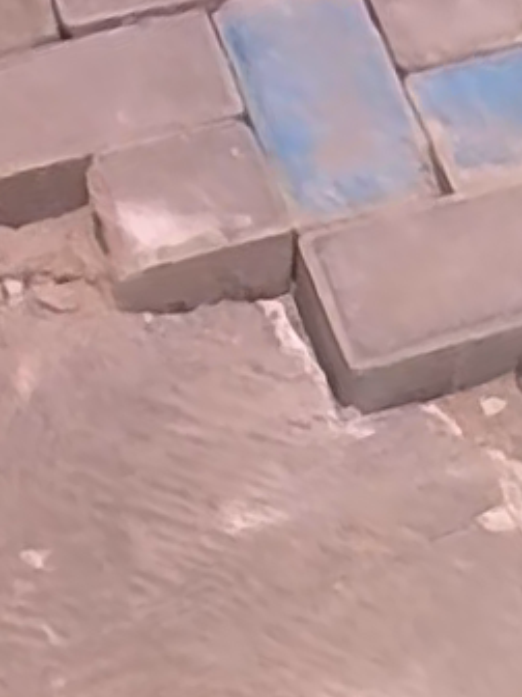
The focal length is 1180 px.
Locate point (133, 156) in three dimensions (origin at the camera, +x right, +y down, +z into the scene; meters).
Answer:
(-0.082, -0.121, 0.783)

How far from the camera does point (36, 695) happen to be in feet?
1.980

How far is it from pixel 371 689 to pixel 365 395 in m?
0.187

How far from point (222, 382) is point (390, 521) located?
0.435ft

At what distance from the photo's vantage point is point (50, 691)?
23.84 inches

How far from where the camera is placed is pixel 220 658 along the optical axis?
61.4 centimetres

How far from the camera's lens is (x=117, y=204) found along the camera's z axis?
755 millimetres

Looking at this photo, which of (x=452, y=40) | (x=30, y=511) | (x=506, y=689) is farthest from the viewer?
(x=452, y=40)

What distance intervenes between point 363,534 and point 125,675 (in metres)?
0.153

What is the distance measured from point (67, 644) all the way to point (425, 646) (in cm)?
19.3

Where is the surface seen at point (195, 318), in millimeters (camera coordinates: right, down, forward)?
(-40, -17, 738)

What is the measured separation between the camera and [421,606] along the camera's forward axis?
62.9 cm

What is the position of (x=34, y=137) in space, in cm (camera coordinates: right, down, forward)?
(-14.6, -13.3, 78.6)

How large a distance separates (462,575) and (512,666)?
5.7cm

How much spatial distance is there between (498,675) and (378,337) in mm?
204

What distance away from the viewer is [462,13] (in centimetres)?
82.0

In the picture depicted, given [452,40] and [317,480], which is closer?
[317,480]

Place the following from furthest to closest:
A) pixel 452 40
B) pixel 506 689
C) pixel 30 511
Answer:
pixel 452 40, pixel 30 511, pixel 506 689

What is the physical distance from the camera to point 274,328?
2.377ft

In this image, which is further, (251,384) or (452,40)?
(452,40)

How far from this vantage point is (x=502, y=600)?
2.068ft

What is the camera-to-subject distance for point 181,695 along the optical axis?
60.4 cm

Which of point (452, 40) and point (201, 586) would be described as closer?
point (201, 586)
